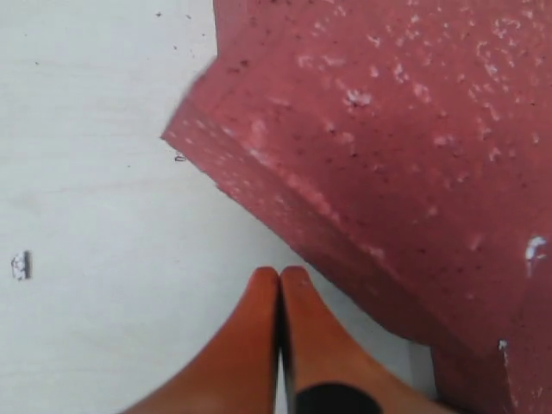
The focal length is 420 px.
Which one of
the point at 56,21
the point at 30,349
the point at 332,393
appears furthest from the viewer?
the point at 56,21

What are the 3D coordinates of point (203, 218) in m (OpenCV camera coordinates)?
(-0.034, 0.015, 0.199)

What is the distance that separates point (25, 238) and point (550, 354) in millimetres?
241

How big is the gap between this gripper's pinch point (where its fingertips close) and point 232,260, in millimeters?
85

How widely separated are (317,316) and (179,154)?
0.427 feet

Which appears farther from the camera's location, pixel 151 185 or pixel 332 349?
pixel 151 185

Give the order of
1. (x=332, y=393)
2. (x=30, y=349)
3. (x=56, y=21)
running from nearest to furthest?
(x=332, y=393)
(x=30, y=349)
(x=56, y=21)

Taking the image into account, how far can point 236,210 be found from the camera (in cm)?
20.6

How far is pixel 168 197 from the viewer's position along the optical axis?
0.194 meters

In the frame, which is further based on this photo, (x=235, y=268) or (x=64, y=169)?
(x=235, y=268)

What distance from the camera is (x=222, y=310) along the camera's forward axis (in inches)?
7.75

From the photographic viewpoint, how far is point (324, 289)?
0.218 m

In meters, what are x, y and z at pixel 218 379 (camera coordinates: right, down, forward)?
(-0.009, 0.030, 0.067)

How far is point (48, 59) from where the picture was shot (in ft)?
0.601

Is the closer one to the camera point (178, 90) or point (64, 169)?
point (64, 169)

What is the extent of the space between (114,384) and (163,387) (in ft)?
0.430

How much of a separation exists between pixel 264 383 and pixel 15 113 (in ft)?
0.535

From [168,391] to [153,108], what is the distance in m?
0.155

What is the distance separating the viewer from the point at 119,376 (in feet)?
0.580

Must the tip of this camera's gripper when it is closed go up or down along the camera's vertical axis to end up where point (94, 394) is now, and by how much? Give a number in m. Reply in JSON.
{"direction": "down", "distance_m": 0.051}

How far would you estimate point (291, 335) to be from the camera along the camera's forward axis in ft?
0.267

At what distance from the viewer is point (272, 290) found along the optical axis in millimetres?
100

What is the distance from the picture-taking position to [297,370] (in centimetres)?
7.0

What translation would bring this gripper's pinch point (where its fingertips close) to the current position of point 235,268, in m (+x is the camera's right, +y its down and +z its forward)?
(-0.021, 0.007, 0.082)

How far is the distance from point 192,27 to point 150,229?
0.332 feet

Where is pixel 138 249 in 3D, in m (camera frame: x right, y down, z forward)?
(-0.060, 0.027, 0.186)

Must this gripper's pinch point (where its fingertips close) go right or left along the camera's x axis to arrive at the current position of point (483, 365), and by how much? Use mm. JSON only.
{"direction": "right", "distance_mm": 97}
